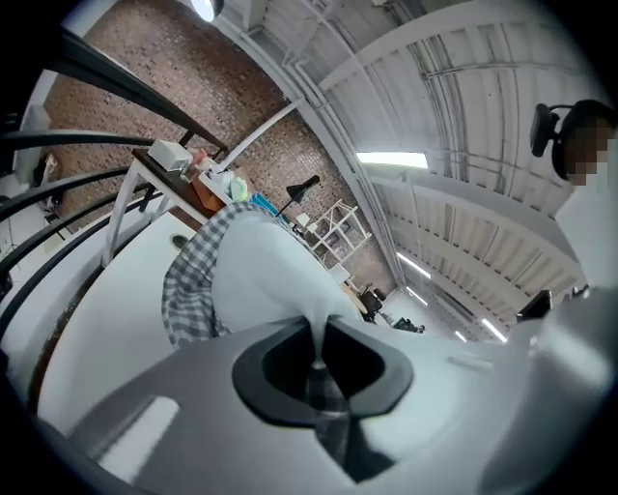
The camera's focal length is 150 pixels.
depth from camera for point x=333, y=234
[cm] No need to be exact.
369 centimetres
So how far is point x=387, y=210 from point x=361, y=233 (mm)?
1184 millimetres
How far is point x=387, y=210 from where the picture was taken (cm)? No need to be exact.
377 centimetres
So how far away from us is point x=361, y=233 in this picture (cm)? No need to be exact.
343 centimetres
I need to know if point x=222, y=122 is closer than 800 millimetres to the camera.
No
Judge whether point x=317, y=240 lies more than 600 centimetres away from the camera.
No
